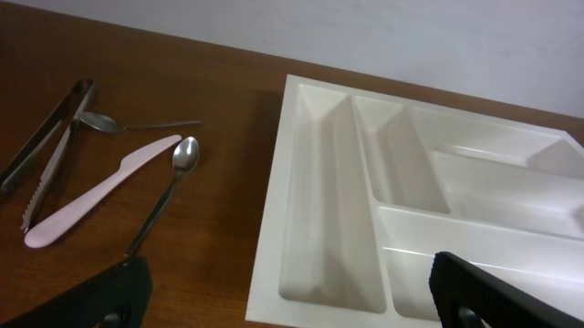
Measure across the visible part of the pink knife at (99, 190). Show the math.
Physical size ~ 16.2 cm
Endpoints: (28, 245), (171, 136)
Size in the image = sqrt((171 - 28)**2 + (245 - 136)**2) = 180 px
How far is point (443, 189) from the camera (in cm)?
29.5
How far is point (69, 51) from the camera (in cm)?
44.9
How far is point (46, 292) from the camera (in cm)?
20.4
